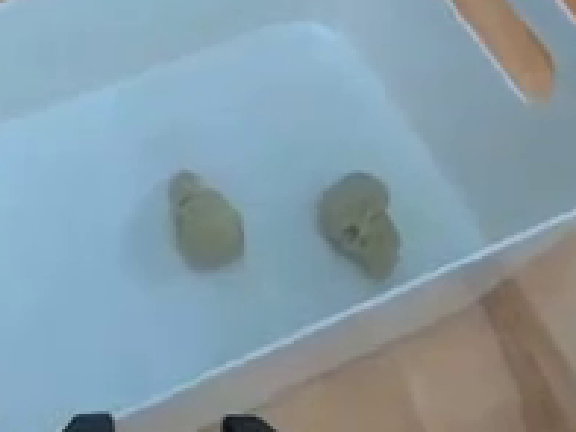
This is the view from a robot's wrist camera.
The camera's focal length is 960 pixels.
**From the camera's viewpoint, is the spot at pixel (177,95) closer in than the white tray at (19,386)?**
No

**Between the spot at pixel (139,392) and the white tray at (19,386), what's the distance in mm? No need to be exact.**
About 36 millimeters

**The spot at pixel (509,27) closer than the spot at pixel (139,392)?**
No

**Please report the distance between the lens and the spot at pixel (124,277). (Unit: mm) No need to be exact.**
About 299 millimeters

**Is the spot at pixel (101,189) more than 200 millimeters from where the picture was taken?**
Yes

**I'd like the distance from the camera to the spot at pixel (448,121). (Unit: mm) No need to be exact.**
About 332 millimeters

**Can you tell how far the spot at pixel (539,348) is from the camera in mm? No need to be exact.**
About 321 millimeters

**What's the as-the-crow-flies distance from the spot at pixel (101,189) to the spot at pixel (448,121) in mm? No need to be exact.**
About 115 millimeters

